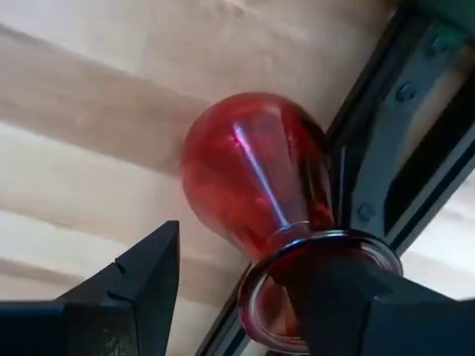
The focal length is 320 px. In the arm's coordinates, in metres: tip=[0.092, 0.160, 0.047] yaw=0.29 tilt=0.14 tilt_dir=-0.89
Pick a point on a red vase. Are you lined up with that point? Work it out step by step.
Red vase: pixel (255, 187)
Spot straight below the gripper: (235, 232)
Error right in the picture ≈ 0.007 m
Error up in the picture ≈ 0.014 m
Picture right, in the arm's axes = (cos(yaw), sin(yaw)) = (cos(0.29), sin(0.29)) = (0.958, 0.286)
Picture up, in the arm's axes = (-sin(yaw), cos(yaw)) = (-0.286, 0.958)
Move = error right · picture right + error up · picture up = 0.007 · (0.958, 0.286) + 0.014 · (-0.286, 0.958) = (0.003, 0.015) m
Goal = tip + move = (0.092, 0.160) + (0.003, 0.015) = (0.095, 0.175) m
Length of the move = √(0.003² + 0.015²) = 0.015 m
Lined up (within 0.02 m)? 0.015 < 0.02, so yes
